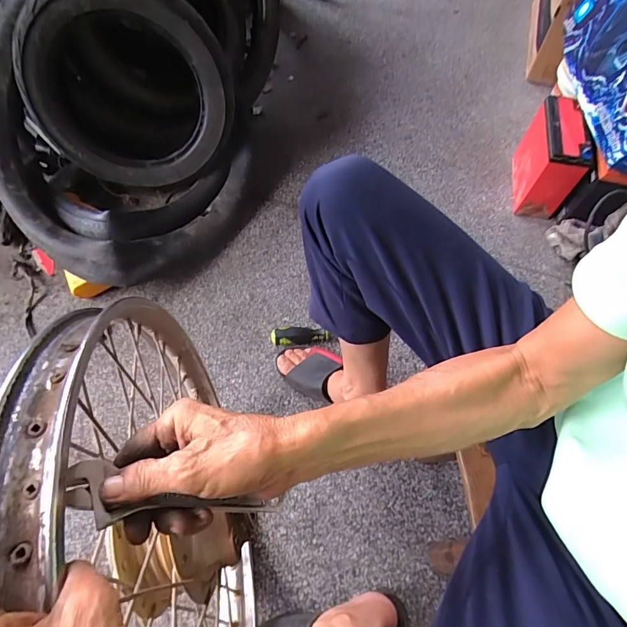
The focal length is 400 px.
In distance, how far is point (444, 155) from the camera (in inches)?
41.18

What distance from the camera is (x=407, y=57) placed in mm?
1263

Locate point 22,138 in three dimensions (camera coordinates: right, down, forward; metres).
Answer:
(-0.640, -0.385, 0.891)

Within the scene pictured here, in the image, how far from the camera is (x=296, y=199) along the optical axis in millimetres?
952

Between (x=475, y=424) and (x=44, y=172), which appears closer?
(x=475, y=424)

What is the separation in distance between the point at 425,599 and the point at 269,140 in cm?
102.5

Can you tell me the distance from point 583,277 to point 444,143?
90.9 centimetres

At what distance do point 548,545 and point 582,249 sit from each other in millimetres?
711

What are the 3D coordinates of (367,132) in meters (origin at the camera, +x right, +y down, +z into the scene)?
(0.146, -0.487, 1.082)

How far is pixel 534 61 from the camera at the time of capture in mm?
1207

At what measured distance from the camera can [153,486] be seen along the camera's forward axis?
240 mm

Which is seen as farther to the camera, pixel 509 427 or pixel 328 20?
pixel 328 20

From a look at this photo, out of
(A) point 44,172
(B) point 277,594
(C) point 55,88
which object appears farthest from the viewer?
(A) point 44,172

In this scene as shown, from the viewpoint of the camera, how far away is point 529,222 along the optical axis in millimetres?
947

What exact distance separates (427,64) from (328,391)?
112.1cm

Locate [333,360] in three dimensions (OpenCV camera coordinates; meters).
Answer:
(0.034, 0.081, 0.697)

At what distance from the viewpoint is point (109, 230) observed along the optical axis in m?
0.780

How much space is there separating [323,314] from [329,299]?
0.104 ft

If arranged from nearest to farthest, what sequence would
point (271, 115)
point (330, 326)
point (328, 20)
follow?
point (330, 326)
point (271, 115)
point (328, 20)

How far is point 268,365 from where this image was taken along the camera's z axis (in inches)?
29.84

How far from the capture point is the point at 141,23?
0.709 meters

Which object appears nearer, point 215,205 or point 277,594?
point 277,594

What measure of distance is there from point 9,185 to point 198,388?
55.7cm
